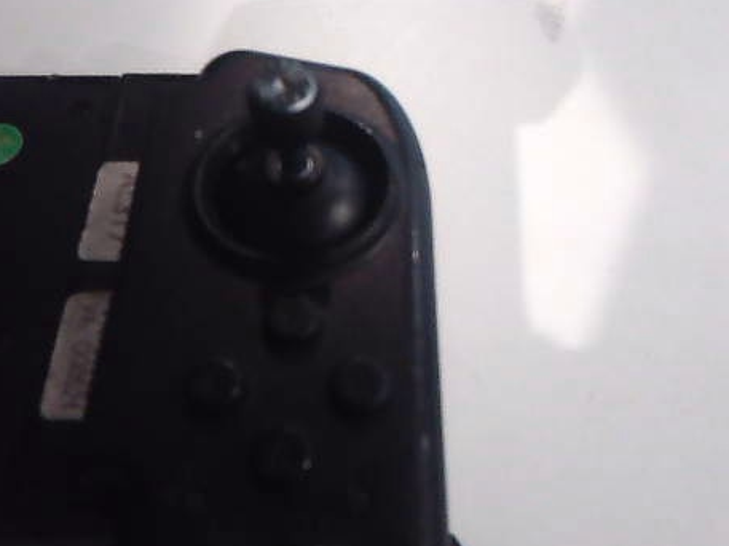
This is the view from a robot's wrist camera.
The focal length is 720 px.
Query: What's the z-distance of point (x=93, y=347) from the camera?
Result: 101 mm.
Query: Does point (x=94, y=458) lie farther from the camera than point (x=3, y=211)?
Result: No.
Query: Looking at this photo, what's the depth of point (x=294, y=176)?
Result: 96 mm.
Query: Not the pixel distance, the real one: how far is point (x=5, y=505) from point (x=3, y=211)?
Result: 46 mm.
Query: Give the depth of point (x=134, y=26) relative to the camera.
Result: 171 mm.
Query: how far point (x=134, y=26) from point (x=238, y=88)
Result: 75 mm.
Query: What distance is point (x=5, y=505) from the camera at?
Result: 92 mm.
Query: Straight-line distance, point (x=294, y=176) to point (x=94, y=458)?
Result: 43 mm.
